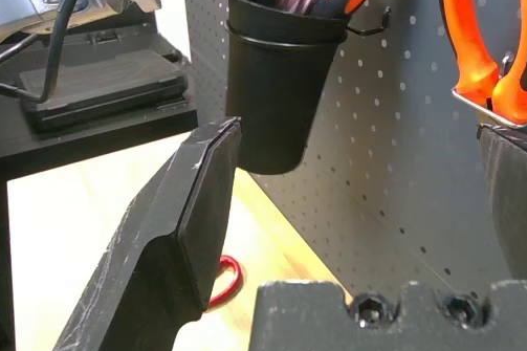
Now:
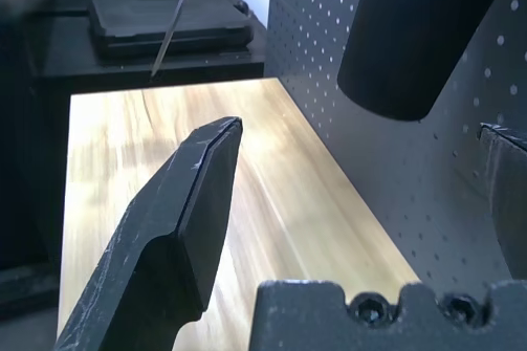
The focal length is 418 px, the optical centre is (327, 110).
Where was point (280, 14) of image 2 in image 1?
[200, 69]
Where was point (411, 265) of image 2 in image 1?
[339, 280]
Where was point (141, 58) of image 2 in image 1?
[78, 125]
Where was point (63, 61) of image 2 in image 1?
out of view
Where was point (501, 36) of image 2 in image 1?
[356, 87]
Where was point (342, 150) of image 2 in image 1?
[271, 187]
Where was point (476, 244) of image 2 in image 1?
[376, 255]
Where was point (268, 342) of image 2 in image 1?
on the gripper
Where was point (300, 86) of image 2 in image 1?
hidden
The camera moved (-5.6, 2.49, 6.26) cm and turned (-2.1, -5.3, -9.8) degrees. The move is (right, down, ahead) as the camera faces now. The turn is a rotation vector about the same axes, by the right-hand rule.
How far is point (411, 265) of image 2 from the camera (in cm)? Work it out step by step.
In image 1: (339, 280)
Lens distortion: small
Without the rotation = (339, 280) rotated by (2.1, 5.3, 9.8) degrees = (350, 266)
Shift in x = 350 − 411 = -61 px
Pixels from centre = 350 − 327 = 23 px
Depth = (focal length × move right − pixels from centre × move ahead) / shift = (418 × (-5.6) − 23 × 6.26) / (-61) = (-2340.8 − 143.98) / (-61) = -2484.78 / (-61) = 40.7 cm
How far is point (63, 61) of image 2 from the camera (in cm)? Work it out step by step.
In image 1: out of view, so can't triangulate
Estimated depth ≈ 80.3 cm
